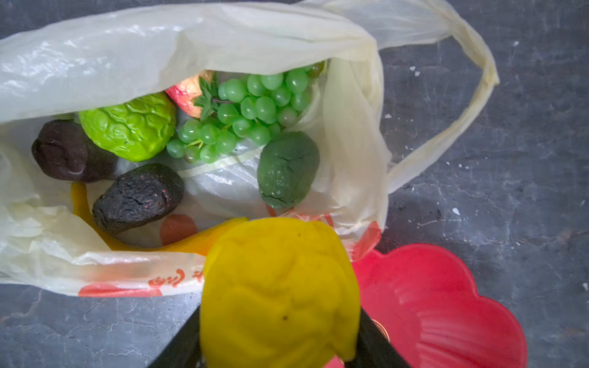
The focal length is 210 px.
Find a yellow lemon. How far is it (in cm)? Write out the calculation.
Pixel: (277, 270)
Edges: (202, 292), (359, 292)
Apparent size = 359 - 202 = 157 px
Physical size ≈ 5.5 cm
Distance from the camera = focal length * physical size / apparent size = 210 * 5.5 / 157 = 7.4 cm
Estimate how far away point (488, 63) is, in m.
0.140
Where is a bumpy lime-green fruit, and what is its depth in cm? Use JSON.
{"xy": [127, 126], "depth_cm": 17.4}
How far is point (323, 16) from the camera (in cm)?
12.5
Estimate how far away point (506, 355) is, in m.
0.186
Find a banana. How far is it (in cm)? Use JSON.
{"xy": [191, 244], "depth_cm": 20.5}
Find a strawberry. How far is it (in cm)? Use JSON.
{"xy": [188, 92], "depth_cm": 18.2}
